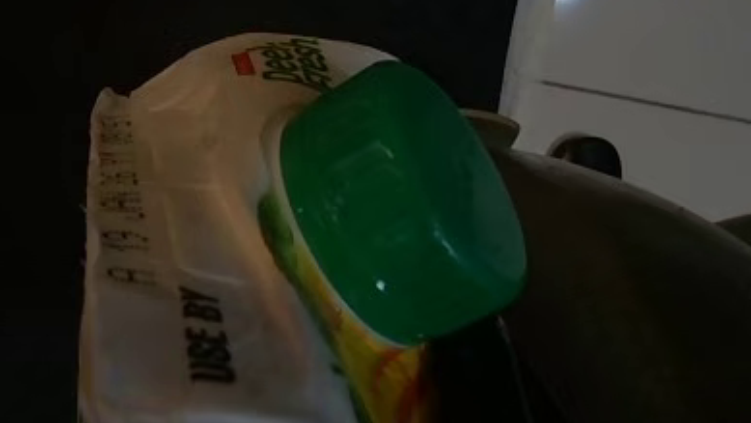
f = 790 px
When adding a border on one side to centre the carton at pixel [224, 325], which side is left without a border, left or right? Right.
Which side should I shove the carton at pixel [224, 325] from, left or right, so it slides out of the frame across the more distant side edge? Left.
